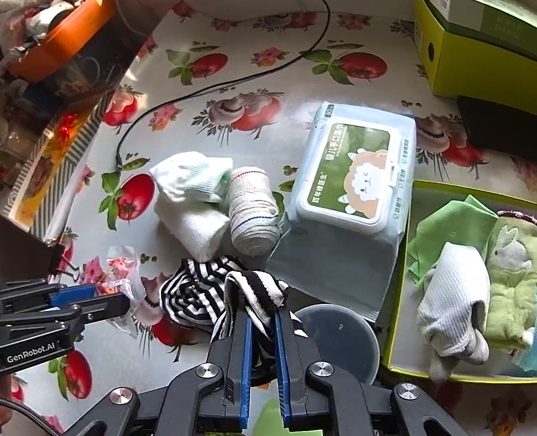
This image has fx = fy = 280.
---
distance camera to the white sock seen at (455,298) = 14.3 cm
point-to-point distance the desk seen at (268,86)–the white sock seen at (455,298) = 33.0 cm
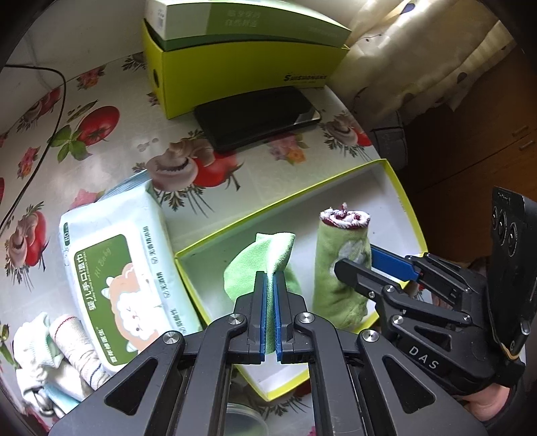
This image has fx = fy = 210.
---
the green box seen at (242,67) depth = 18.4 cm
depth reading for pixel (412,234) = 24.6 cm
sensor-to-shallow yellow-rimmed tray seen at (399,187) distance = 24.2 cm
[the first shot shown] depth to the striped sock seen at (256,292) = 11.2 cm
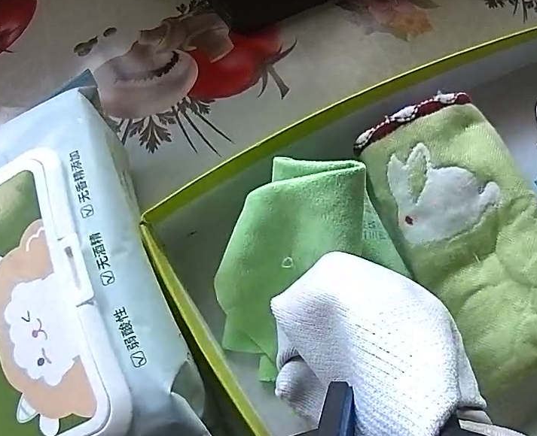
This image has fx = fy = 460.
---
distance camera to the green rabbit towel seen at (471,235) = 15.4 cm
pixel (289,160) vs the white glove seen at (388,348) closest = the white glove seen at (388,348)
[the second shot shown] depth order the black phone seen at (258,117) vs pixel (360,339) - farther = the black phone seen at (258,117)
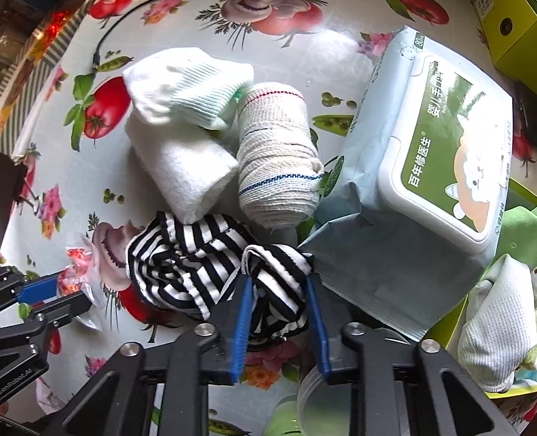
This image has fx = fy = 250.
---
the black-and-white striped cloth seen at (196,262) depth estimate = 13.8 cm
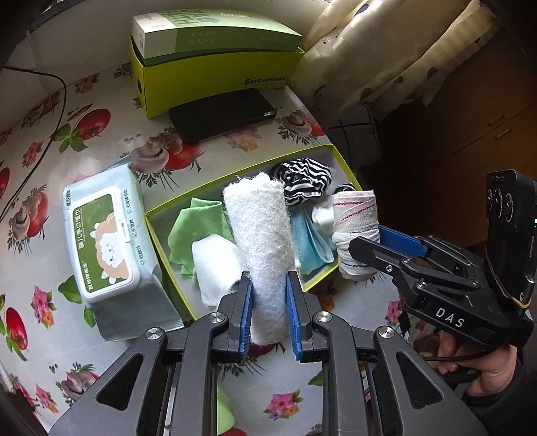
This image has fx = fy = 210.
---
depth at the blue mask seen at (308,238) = 24.1 cm
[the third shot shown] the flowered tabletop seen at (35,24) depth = 24.8 cm
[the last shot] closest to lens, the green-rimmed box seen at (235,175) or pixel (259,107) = the green-rimmed box seen at (235,175)
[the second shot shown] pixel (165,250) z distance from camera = 12.5 cm
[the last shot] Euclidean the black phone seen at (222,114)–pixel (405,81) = 69.7 cm
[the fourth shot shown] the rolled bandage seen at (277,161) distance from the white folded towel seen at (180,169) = 5.5 cm
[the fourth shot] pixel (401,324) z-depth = 11.5 cm
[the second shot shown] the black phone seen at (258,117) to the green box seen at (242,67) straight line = 6.8 cm
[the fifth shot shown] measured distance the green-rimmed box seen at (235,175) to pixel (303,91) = 28.7 cm
